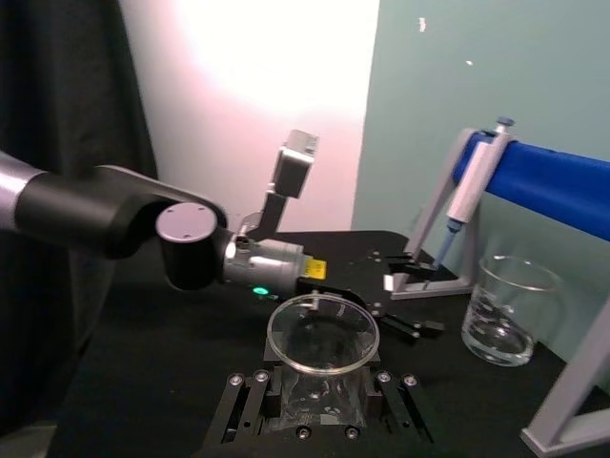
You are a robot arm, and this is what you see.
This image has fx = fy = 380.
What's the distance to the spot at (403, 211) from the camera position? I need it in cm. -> Roughly 89.3 centimeters
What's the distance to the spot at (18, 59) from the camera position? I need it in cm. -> Roughly 73.0 centimeters
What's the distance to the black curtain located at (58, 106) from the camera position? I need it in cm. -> Roughly 76.5 centimeters
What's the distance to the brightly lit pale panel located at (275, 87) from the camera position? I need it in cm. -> Roughly 99.1 centimeters
